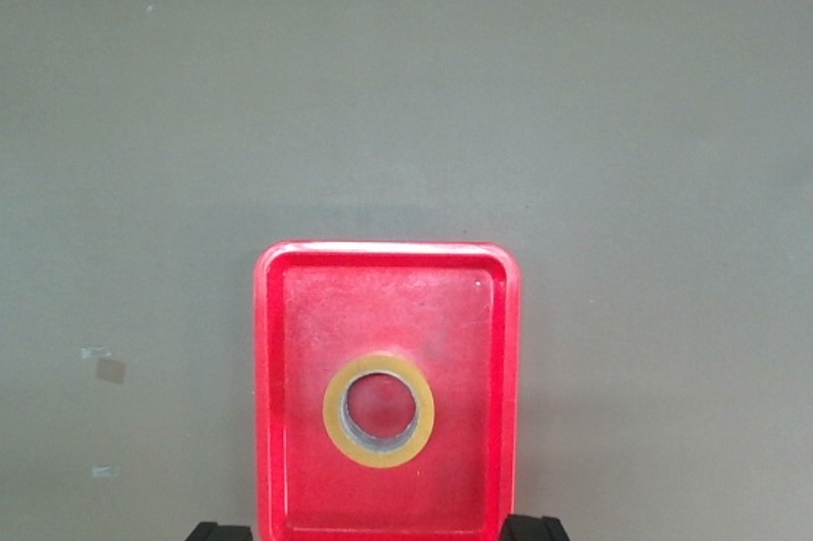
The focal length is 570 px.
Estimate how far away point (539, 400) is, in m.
0.598
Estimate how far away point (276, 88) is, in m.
0.568
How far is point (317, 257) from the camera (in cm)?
57.1
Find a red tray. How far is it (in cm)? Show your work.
Location: (386, 341)
Edges: (256, 403), (515, 403)
Apparent size = 515 − 256 = 259 px
Real size ≈ 26.5 cm
Distance = focal length × real size / apparent size = 570 × 26.5 / 259 = 58.3 cm
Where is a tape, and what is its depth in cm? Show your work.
Location: (383, 452)
Edges: (378, 353), (378, 467)
Apparent size = 467 − 353 = 114 px
Real size ≈ 11.7 cm
Distance = focal length × real size / apparent size = 570 × 11.7 / 114 = 58.5 cm
